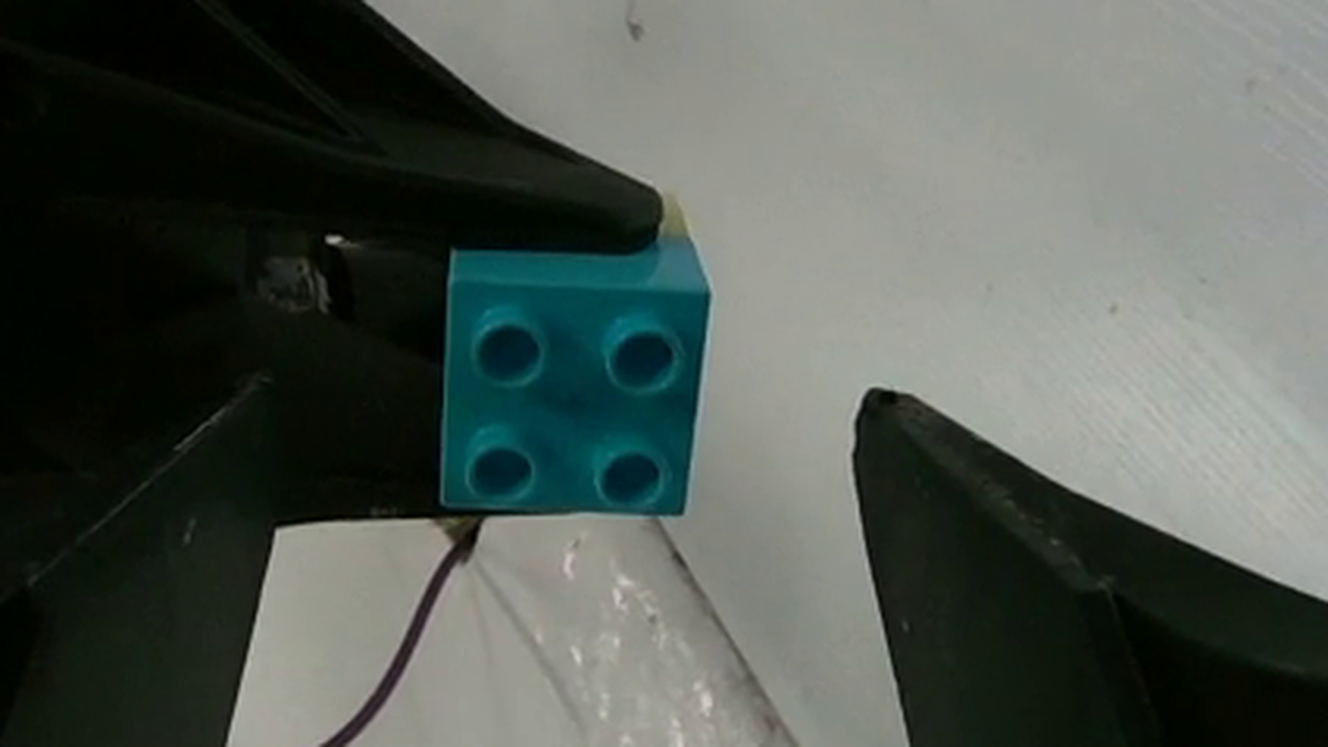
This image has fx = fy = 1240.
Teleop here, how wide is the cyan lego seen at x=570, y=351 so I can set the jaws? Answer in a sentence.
The cyan lego seen at x=570, y=351 is roughly 1.2 inches across.

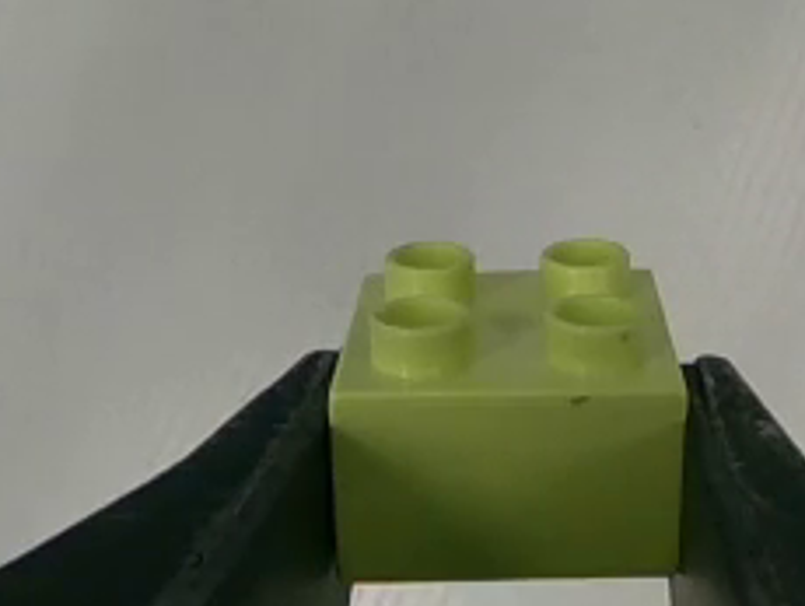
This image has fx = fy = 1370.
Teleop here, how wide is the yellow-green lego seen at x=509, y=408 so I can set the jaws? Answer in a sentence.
The yellow-green lego seen at x=509, y=408 is roughly 1.2 inches across.

